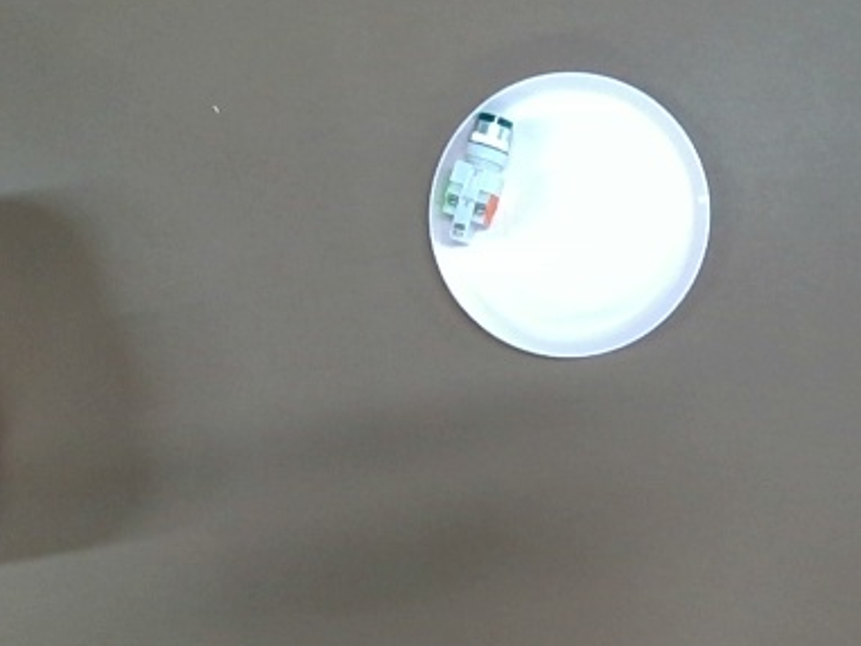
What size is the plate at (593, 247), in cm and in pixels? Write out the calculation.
Actual size ≈ 18.6 cm
Edges: (569, 73), (569, 355)
Apparent size = 355 - 73 = 282 px
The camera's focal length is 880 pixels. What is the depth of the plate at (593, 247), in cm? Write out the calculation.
Depth = focal length × actual size / apparent size = 880 × 18.6 / 282 = 58.0 cm
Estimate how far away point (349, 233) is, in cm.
60.2
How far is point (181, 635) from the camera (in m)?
0.651
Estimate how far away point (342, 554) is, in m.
0.635
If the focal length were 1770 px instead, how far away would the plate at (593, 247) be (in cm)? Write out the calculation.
Depth = focal length × actual size / apparent size = 1770 × 18.6 / 282 = 116.7 cm
